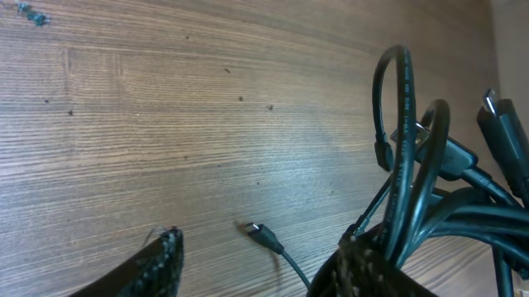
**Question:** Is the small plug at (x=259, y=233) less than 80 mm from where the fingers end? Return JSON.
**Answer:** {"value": false}

